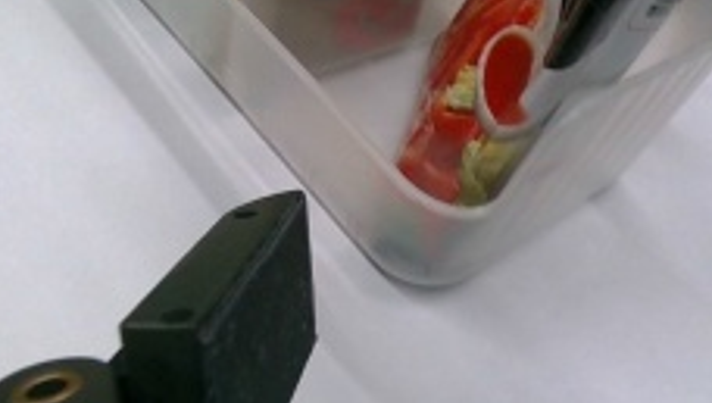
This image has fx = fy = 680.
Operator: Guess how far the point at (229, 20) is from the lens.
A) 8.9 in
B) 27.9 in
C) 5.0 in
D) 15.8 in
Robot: A)
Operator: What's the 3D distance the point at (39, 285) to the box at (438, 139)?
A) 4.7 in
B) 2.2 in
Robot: A)
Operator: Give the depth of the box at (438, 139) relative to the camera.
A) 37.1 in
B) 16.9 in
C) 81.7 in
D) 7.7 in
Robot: D)
